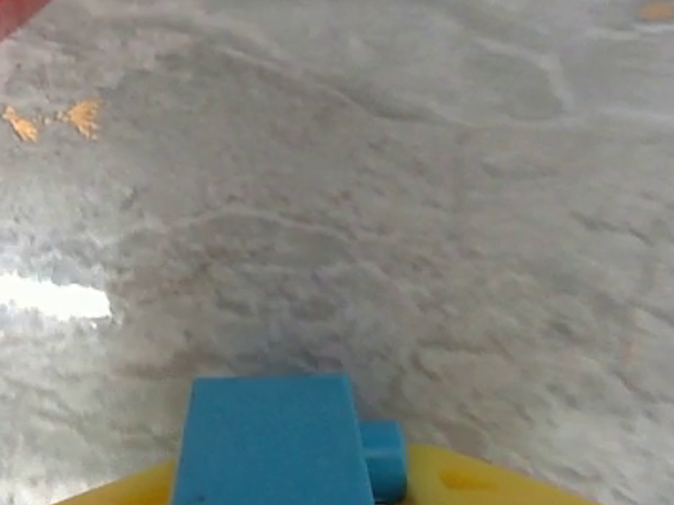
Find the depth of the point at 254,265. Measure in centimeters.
9.3 cm

